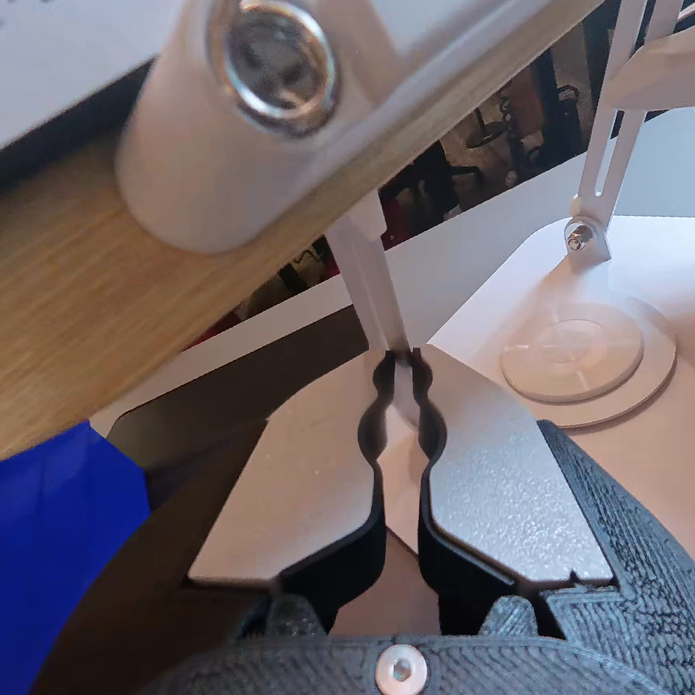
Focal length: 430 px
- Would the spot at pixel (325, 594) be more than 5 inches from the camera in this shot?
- no
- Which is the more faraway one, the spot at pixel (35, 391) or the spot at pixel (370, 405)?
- The farther one is the spot at pixel (370, 405).
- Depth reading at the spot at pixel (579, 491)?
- Estimated at 2.8 inches.
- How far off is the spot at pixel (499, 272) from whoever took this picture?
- 10.3 inches or so.
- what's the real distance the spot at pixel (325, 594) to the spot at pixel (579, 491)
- Around 1.9 inches.
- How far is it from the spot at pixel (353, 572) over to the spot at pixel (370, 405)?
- Around 1.5 inches, point to point.
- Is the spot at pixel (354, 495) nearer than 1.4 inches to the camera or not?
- no
